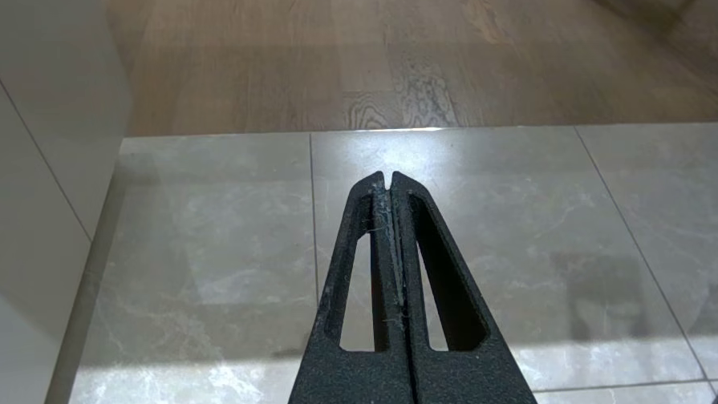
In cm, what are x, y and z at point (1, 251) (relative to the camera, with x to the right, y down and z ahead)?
(-39.8, 5.5, 56.6)

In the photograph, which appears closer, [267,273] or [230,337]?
[230,337]

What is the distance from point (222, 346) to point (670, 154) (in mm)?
1033

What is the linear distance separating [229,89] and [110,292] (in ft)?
1.911

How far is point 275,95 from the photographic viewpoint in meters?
1.250

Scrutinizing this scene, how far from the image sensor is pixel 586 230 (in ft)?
3.357

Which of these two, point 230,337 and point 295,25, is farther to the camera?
point 295,25

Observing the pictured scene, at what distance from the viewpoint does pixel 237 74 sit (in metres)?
1.297

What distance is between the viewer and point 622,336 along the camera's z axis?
871 mm

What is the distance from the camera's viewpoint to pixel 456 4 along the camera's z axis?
62.66 inches

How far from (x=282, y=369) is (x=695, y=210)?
0.874 metres

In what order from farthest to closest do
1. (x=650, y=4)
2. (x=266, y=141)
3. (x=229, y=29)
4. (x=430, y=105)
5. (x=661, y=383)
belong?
1. (x=650, y=4)
2. (x=229, y=29)
3. (x=430, y=105)
4. (x=266, y=141)
5. (x=661, y=383)

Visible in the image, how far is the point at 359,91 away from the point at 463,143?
0.286 m

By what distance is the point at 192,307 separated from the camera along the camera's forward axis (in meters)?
0.858

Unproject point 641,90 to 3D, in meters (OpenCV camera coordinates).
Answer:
(0.705, -0.280, 1.341)

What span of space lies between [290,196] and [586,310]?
577 millimetres

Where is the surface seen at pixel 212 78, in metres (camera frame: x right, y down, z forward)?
(-0.361, -0.301, 1.281)

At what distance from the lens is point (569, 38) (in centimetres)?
149.2

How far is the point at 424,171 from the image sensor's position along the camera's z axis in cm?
106.7

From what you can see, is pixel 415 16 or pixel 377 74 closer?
pixel 377 74

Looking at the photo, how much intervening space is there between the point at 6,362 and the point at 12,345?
0.065ft

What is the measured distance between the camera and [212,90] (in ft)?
4.104

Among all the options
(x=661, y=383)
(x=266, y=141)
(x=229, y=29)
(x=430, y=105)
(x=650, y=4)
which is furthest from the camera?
(x=650, y=4)
